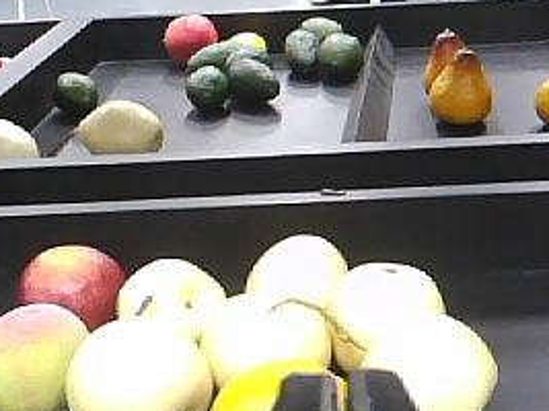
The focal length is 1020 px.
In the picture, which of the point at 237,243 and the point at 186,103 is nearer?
the point at 237,243

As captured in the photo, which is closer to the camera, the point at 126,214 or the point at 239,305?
the point at 239,305

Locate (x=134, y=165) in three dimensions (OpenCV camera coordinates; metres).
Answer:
(-0.126, -0.036, 0.924)

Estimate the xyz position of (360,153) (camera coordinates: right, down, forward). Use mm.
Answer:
(76, -47, 908)

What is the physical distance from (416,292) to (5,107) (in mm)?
696

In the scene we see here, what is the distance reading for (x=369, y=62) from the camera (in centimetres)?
133.2

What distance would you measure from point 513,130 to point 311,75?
38.7 cm

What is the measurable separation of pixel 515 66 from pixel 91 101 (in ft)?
1.92

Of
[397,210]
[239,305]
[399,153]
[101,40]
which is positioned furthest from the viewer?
[101,40]

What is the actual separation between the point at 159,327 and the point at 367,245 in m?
0.25

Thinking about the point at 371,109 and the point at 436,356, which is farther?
the point at 371,109

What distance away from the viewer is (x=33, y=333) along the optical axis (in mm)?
662

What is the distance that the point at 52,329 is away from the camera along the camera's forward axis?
2.188ft

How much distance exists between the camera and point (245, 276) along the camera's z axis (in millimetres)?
843

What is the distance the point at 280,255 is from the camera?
719mm

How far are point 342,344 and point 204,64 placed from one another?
833 mm

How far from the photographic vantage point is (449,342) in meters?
0.58

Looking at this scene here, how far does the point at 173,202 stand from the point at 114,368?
0.844ft

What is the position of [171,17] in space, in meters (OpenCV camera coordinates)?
(-0.160, -0.292, 1.587)

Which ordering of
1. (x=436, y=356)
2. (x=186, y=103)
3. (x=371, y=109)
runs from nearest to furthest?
(x=436, y=356) < (x=371, y=109) < (x=186, y=103)

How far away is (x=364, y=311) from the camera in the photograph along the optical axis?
0.66 meters

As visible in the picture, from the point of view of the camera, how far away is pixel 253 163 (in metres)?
0.92

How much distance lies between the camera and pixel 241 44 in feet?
4.78
